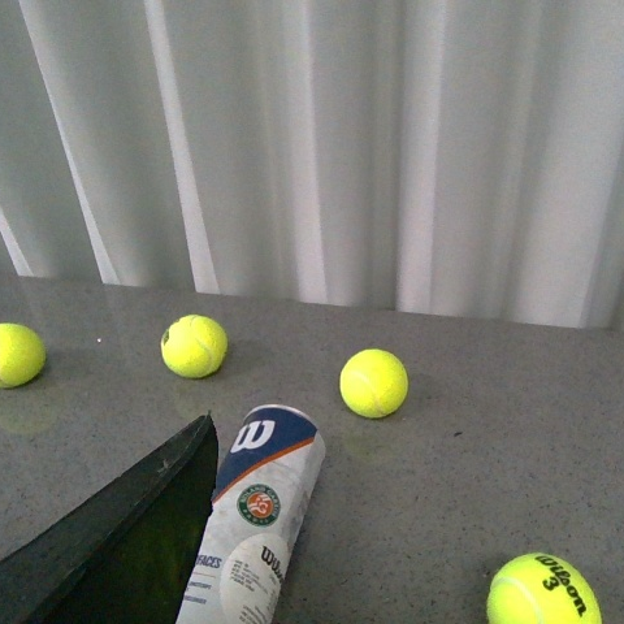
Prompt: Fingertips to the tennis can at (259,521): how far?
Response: About 27.2 centimetres from the tennis can at (259,521).

